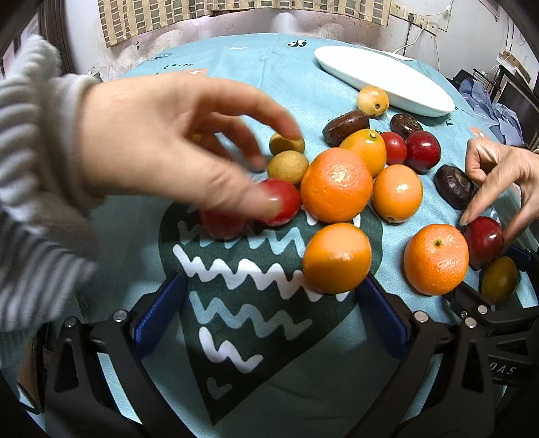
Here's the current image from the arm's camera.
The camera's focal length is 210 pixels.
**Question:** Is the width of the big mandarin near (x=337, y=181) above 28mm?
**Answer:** Yep

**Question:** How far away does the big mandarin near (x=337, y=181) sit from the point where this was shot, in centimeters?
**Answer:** Its depth is about 10.7cm.

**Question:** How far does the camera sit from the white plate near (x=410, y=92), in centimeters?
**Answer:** I'd estimate 25.3cm.

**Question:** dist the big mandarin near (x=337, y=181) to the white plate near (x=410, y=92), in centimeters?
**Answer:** My estimate is 32.1cm.

